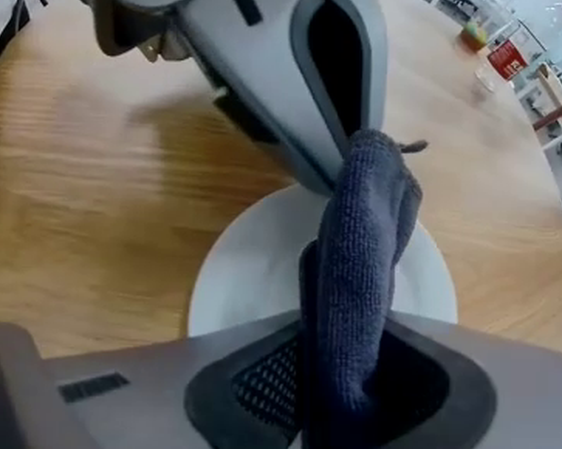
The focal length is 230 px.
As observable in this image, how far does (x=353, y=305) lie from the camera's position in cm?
7.1

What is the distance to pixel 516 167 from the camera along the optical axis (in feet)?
0.700

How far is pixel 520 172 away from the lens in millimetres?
214

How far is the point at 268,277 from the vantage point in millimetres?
118

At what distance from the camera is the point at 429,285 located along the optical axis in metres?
0.129

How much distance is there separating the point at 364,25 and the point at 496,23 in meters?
0.531

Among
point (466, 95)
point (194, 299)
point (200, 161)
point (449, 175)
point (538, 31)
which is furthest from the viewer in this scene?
point (538, 31)

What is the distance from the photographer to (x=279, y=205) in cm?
12.6

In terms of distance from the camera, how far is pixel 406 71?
207 mm

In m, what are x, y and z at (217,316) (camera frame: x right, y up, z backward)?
(-0.030, -0.042, -0.108)

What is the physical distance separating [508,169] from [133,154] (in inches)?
15.02

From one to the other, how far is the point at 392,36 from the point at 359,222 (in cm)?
30.9

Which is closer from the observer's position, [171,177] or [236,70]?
[236,70]

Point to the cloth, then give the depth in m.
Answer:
(361,253), 0.075 m

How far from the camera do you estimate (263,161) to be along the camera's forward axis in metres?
0.139

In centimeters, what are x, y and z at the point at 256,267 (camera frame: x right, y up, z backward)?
(-1.2, -2.1, -11.8)

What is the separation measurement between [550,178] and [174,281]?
55.7cm

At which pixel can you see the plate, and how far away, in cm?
[229, 282], 11.3 cm

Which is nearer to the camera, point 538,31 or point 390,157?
point 390,157
